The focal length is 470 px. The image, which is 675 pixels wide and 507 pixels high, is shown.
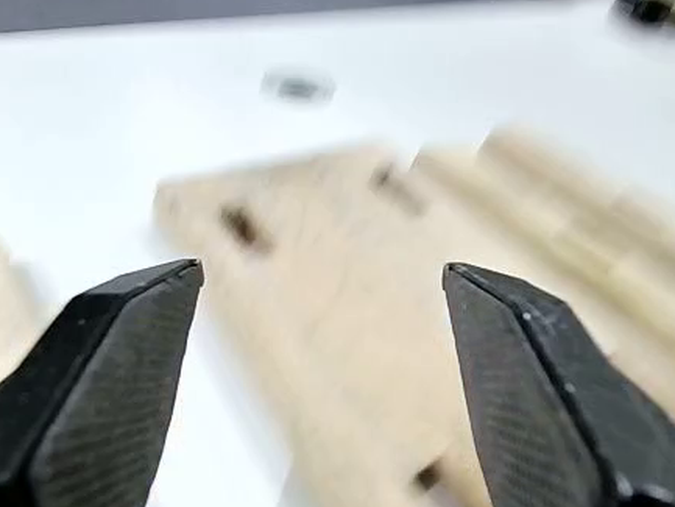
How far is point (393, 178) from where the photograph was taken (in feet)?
0.95

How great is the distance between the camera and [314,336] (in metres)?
0.19

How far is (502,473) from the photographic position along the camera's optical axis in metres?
0.07

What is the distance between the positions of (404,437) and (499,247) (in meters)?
0.14

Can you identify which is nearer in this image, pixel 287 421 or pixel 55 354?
pixel 55 354

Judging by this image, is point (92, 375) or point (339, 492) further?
point (339, 492)

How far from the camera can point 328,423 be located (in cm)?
15.7

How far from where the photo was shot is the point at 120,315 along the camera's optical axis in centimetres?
6.8

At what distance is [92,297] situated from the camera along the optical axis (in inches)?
2.76

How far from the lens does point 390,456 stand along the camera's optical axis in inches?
5.97

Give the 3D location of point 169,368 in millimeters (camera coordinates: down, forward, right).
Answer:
(21, 86, -31)

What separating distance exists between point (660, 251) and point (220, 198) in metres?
0.25

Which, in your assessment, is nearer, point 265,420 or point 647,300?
point 265,420

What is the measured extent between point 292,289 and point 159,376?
123 mm

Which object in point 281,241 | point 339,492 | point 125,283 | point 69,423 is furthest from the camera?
point 281,241

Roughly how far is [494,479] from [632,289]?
21.5 centimetres

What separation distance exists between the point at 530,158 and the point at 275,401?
0.841ft

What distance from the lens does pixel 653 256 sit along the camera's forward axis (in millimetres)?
275

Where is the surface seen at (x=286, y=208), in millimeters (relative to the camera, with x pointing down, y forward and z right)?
(-24, 248, -27)

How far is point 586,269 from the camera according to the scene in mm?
255

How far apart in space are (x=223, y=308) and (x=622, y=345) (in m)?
0.19

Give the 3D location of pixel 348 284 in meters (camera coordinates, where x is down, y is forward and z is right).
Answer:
(0.014, 0.213, 0.005)

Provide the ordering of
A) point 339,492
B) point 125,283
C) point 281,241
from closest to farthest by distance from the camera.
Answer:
1. point 125,283
2. point 339,492
3. point 281,241
